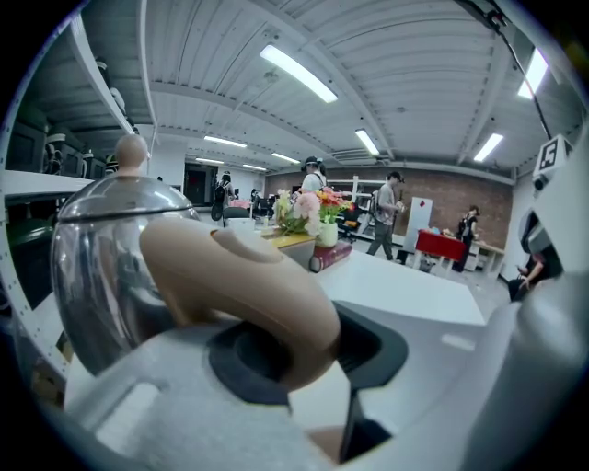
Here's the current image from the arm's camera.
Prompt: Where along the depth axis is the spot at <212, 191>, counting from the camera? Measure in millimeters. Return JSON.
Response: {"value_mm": 4701}

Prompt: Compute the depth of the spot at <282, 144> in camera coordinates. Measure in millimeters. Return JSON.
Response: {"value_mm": 4034}

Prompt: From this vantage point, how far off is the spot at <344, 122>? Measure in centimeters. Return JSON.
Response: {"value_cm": 253.6}

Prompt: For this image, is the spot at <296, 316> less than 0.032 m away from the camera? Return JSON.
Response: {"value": false}

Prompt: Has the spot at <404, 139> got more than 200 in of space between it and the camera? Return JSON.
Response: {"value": false}

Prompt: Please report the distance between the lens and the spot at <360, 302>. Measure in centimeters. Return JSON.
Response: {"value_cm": 26.1}

